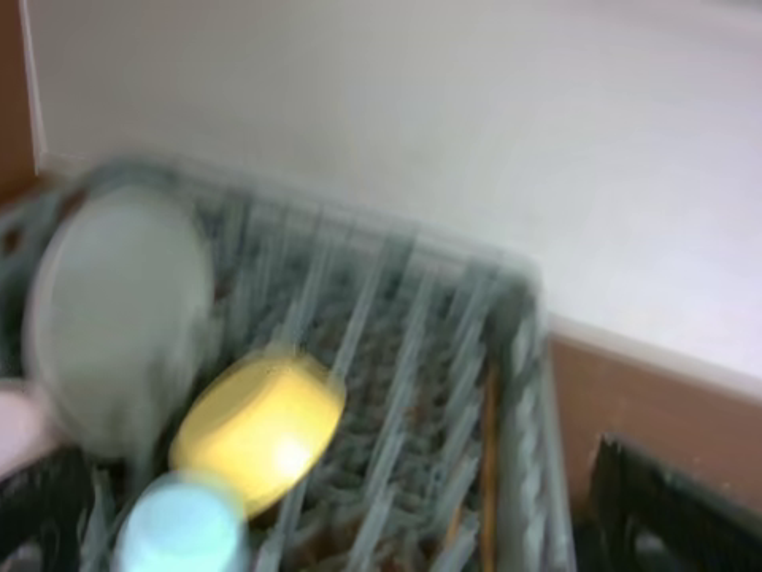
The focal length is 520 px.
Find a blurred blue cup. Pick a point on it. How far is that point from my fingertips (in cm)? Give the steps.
Where the fingertips would meet: at (341, 470), depth ≈ 9.5 cm
Blurred blue cup: at (178, 525), depth ≈ 25.1 cm
Forward = object depth - fingertip depth = 25.1 - 9.5 = 15.6 cm
Right of the fingertips ≈ -8.1 cm
Down from the fingertips ≈ 8.2 cm
Straight-line distance = √(forward² + right² + down²) = √(15.6² + (-8.1)² + 8.2²) = 19.4 cm
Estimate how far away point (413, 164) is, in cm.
59.5
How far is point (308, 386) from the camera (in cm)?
31.5
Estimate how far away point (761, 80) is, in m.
0.471
